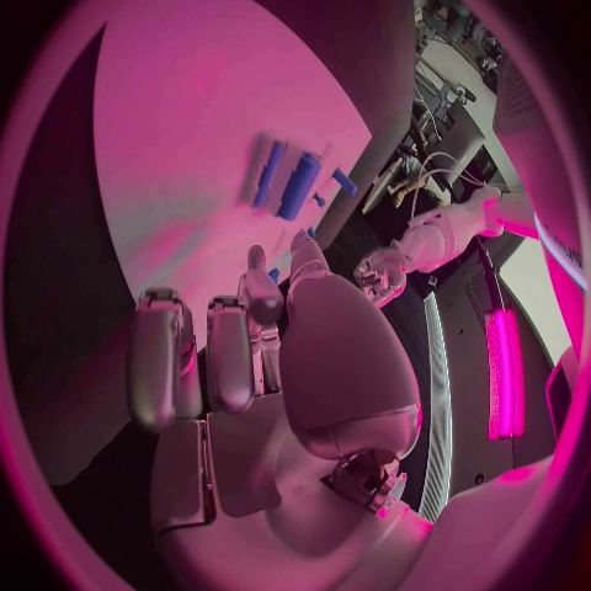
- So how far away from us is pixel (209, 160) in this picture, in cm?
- 8.9 centimetres
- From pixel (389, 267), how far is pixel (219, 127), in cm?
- 34.0 centimetres
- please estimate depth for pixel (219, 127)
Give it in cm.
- 7.7 centimetres
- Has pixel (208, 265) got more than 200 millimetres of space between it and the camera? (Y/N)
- N
